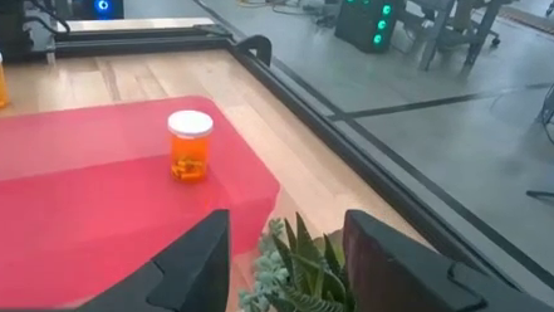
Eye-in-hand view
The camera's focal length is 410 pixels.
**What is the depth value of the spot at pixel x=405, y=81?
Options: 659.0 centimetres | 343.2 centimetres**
343.2 centimetres

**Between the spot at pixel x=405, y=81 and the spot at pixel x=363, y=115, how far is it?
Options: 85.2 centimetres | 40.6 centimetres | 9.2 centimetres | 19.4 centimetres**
85.2 centimetres

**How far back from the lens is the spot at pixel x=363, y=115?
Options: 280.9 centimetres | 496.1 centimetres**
280.9 centimetres

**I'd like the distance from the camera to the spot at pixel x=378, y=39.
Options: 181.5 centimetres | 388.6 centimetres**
388.6 centimetres

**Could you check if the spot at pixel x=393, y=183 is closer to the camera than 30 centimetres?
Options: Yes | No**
No

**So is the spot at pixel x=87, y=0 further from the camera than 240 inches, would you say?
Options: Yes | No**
No

